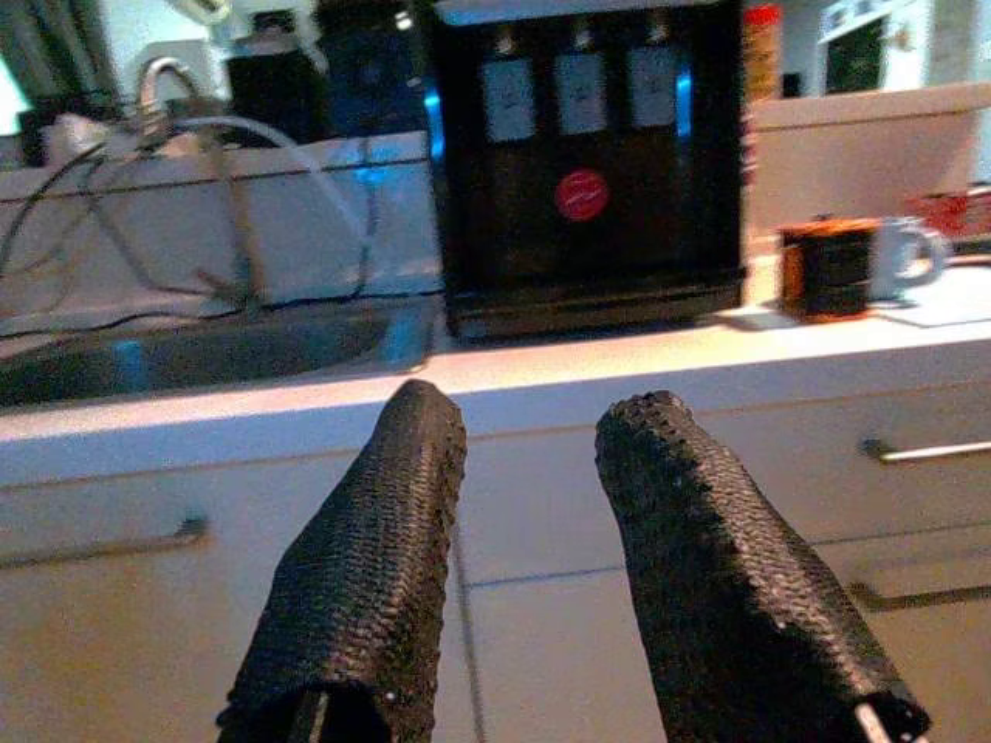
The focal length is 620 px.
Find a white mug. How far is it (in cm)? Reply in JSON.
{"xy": [903, 239], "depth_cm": 54.8}
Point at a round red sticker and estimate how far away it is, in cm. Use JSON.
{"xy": [582, 189], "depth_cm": 56.7}
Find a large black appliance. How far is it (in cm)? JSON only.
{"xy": [582, 116], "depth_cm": 54.7}
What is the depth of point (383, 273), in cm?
88.7
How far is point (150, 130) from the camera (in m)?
0.636
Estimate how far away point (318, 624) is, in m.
0.058
